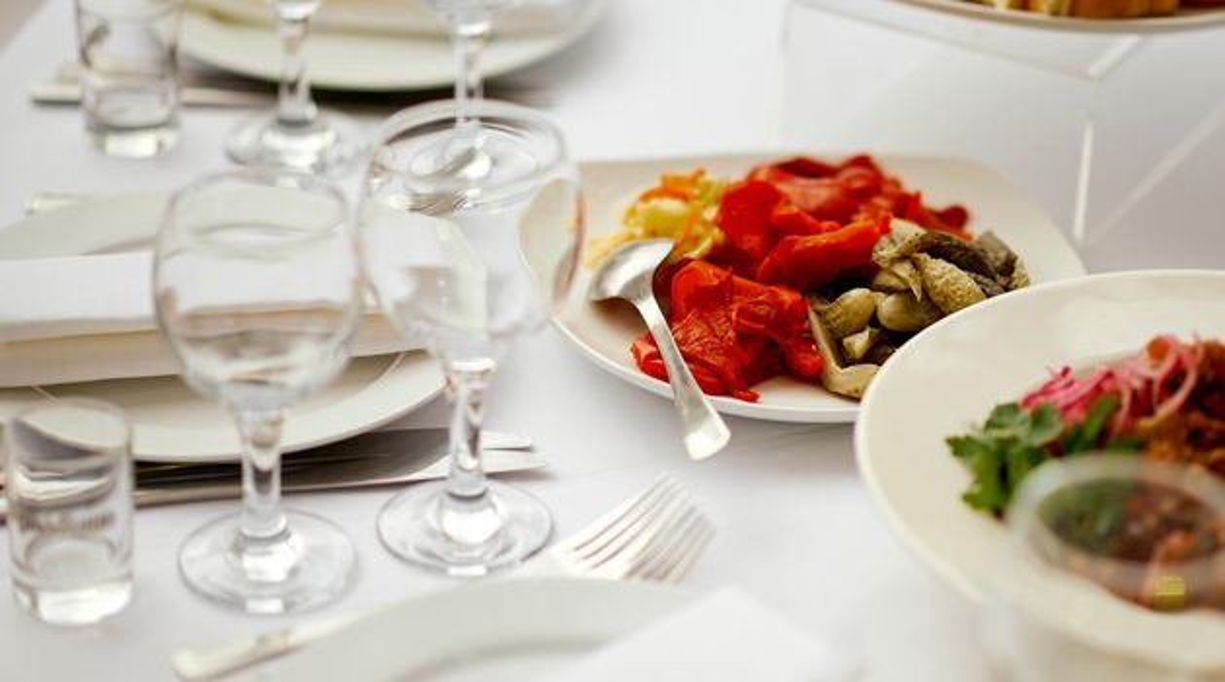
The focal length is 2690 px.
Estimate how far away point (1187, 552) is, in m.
0.940
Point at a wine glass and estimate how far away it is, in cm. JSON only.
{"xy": [468, 312], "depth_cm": 108.0}
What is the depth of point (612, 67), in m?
1.623
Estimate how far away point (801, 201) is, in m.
1.348
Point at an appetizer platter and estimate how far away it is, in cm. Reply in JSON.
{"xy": [803, 267], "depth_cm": 127.8}
